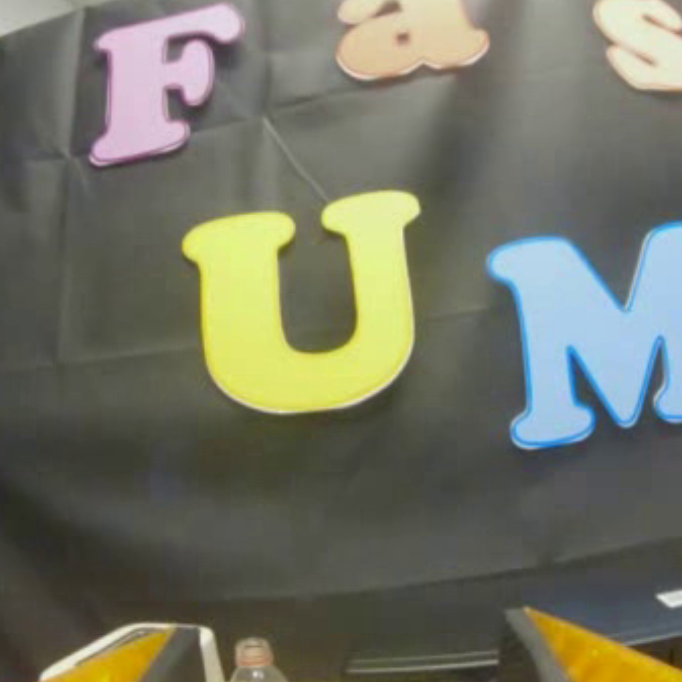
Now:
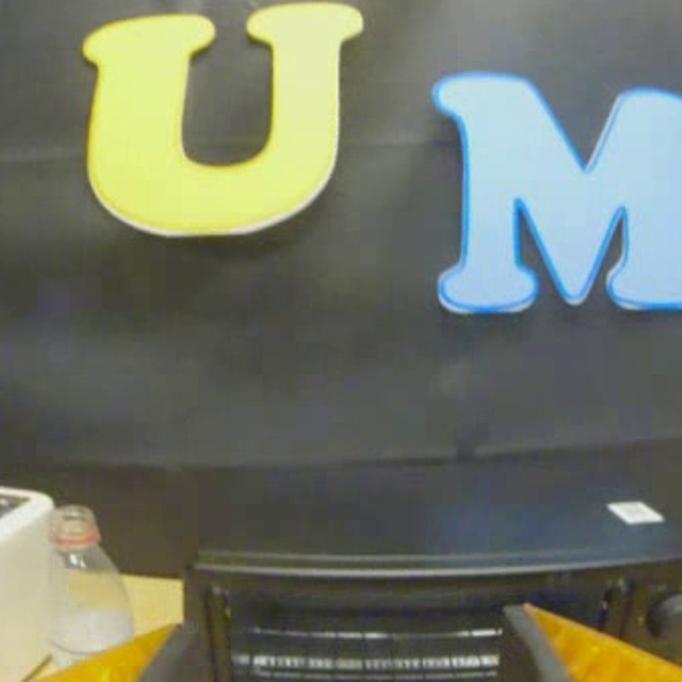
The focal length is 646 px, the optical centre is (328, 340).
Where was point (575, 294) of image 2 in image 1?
[627, 418]
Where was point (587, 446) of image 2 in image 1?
[652, 541]
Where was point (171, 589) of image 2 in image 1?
out of view
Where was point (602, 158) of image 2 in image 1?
[637, 297]
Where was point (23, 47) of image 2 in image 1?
[124, 239]
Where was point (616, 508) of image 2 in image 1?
[662, 597]
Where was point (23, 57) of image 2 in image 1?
[126, 250]
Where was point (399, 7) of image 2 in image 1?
[447, 178]
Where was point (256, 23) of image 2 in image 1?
[328, 215]
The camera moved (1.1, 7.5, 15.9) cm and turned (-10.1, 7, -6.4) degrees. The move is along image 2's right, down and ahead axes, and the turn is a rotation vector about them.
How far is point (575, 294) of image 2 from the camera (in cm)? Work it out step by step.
Match in image 1: (627, 418)
Lens distortion: too large to triangulate
Estimated depth ≈ 73.8 cm
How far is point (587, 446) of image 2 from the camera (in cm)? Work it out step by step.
Match in image 1: (652, 541)
Lens distortion: too large to triangulate
Estimated depth ≈ 74.1 cm
